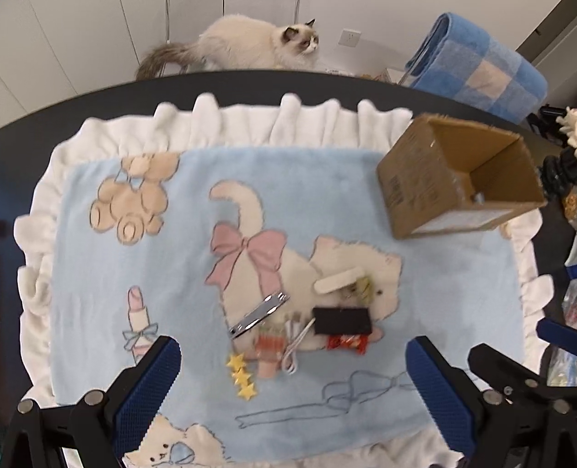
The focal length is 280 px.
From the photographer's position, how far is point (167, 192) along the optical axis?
0.33m

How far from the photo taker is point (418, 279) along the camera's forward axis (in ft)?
1.11

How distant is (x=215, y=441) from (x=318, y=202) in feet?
1.04

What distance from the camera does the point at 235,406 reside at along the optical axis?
26.5 cm

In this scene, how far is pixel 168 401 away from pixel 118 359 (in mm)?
76

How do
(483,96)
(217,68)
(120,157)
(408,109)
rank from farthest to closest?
1. (217,68)
2. (483,96)
3. (408,109)
4. (120,157)

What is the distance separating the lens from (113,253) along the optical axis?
0.963ft

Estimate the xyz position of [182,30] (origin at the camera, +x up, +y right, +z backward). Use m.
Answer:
(0.729, -0.372, -0.749)

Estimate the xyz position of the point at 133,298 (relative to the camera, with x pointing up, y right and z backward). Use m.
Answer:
(-0.071, -0.179, -0.283)

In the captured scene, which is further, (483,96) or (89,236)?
(483,96)

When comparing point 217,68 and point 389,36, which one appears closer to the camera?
point 217,68

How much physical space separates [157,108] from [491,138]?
1.513ft

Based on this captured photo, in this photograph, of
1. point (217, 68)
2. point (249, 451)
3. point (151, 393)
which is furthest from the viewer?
point (217, 68)

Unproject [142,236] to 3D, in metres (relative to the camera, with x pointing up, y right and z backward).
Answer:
(0.000, -0.174, -0.305)

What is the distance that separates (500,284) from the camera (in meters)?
0.35

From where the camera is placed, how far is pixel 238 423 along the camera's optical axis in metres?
0.26

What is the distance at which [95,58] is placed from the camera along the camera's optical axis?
0.92 m

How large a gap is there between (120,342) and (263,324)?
172 mm

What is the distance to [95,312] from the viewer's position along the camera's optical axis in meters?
0.27

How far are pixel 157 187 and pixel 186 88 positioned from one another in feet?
0.63

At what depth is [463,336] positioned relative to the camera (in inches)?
12.71

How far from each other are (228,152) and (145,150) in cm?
11.7

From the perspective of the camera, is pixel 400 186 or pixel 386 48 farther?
pixel 386 48
